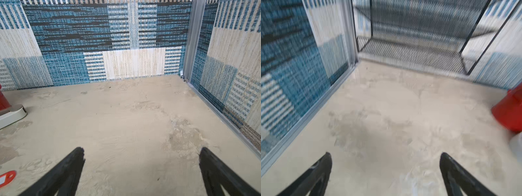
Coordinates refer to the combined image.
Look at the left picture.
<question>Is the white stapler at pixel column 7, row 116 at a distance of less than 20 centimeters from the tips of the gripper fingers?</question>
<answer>No.</answer>
